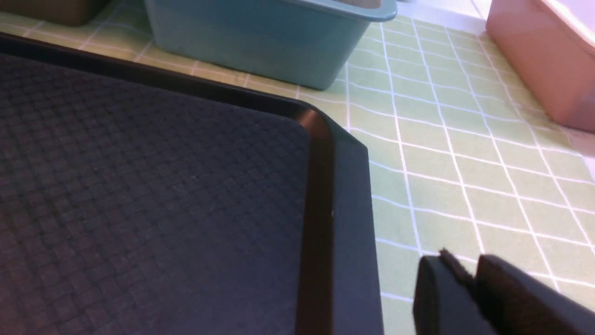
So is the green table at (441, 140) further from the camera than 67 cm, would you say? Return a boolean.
false
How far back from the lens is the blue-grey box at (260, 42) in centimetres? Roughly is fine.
36 cm
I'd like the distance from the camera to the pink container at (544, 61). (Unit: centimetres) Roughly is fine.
46 cm
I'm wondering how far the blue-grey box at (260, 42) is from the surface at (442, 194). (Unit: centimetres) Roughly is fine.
20 cm
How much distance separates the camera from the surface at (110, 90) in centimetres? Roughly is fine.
33 cm
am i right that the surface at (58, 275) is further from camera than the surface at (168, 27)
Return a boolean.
false
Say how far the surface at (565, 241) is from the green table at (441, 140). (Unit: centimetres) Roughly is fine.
13 cm
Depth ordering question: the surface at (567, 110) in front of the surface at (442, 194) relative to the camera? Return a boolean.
false
